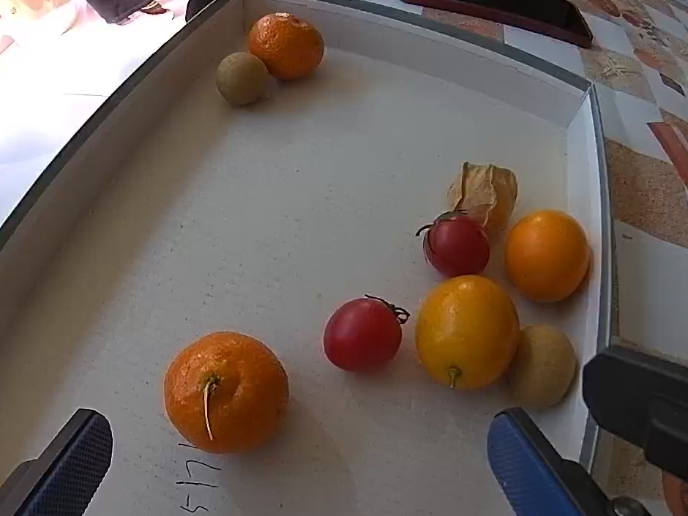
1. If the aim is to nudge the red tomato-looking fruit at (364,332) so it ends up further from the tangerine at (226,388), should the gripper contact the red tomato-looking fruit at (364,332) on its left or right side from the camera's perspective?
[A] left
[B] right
A
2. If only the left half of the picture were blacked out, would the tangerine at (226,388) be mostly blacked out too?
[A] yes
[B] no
A
